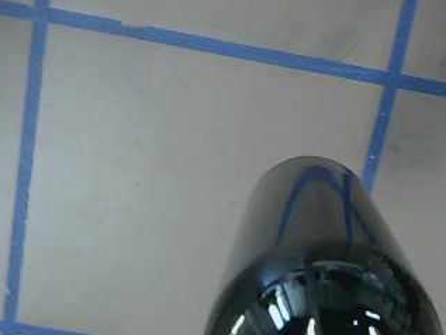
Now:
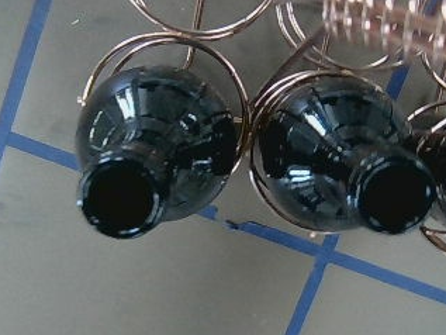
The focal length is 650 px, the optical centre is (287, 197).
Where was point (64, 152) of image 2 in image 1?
out of view
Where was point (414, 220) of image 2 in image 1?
out of view
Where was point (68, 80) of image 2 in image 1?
out of view
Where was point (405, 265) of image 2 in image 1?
out of view
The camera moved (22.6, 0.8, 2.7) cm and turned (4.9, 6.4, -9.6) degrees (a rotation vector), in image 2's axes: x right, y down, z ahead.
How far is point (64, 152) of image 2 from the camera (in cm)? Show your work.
Match in image 1: out of view, so can't triangulate
Depth by eye ≈ 44.5 cm
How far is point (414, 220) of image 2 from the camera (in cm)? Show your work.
Match in image 1: out of view, so can't triangulate
Depth by eye ≈ 20.4 cm
